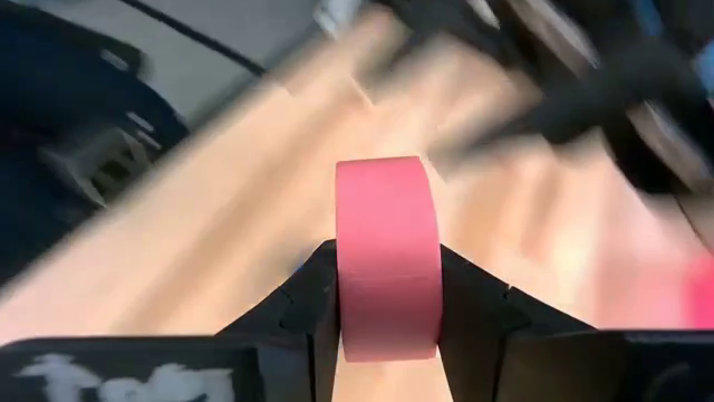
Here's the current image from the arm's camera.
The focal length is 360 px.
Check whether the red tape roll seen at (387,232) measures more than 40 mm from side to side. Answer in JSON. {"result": false}
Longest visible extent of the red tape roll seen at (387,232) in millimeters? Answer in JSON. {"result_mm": 53}
